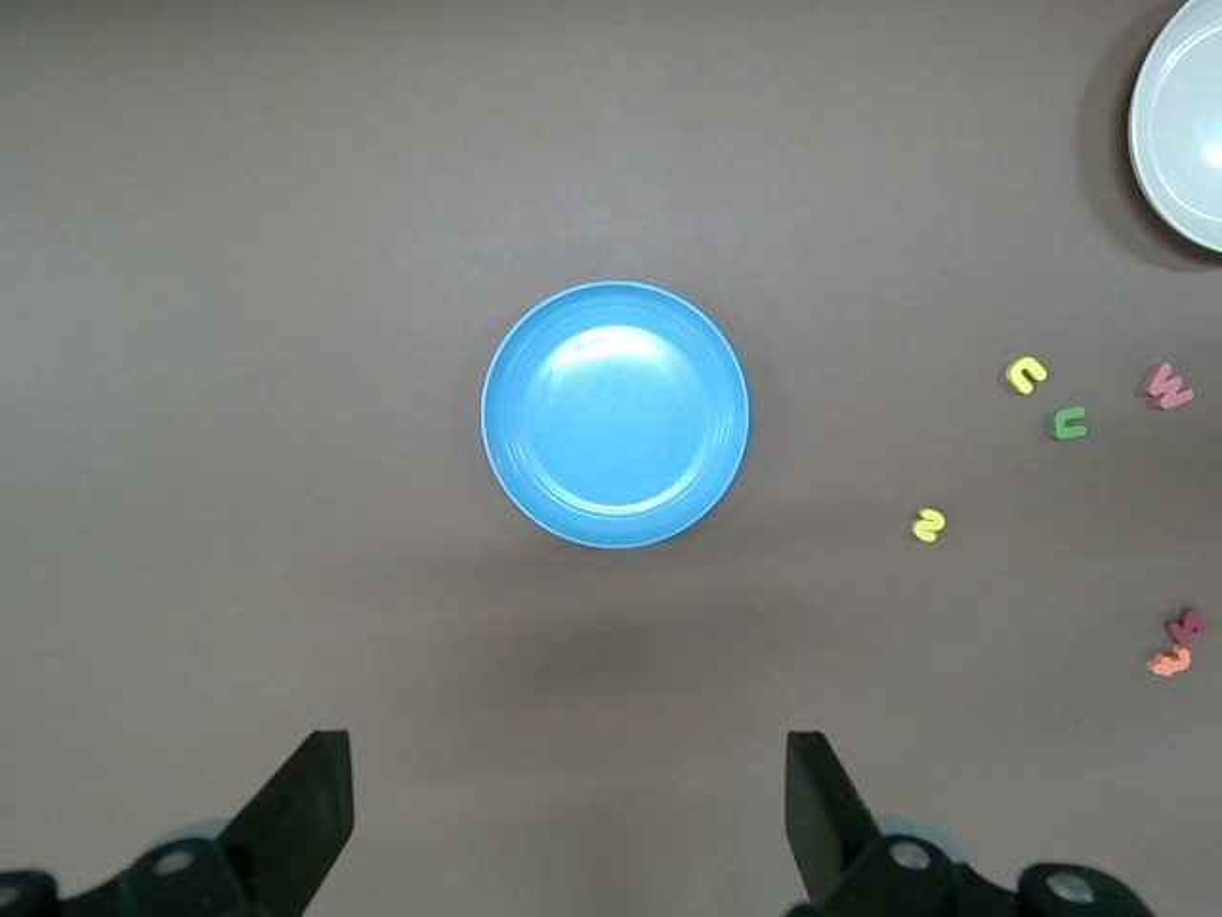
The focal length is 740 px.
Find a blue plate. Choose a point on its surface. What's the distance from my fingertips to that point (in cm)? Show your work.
Where the fingertips would meet: pixel (570, 746), depth ≈ 16.4 cm
Blue plate: pixel (613, 386), depth ≈ 56.0 cm
Forward = object depth - fingertip depth = 56.0 - 16.4 = 39.6 cm
Right of the fingertips ≈ 0.8 cm
Down from the fingertips ≈ -12.3 cm
Straight-line distance = √(forward² + right² + down²) = √(39.6² + 0.8² + (-12.3)²) = 41.5 cm
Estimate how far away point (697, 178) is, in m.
0.545
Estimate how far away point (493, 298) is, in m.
0.558
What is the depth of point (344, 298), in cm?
55.8
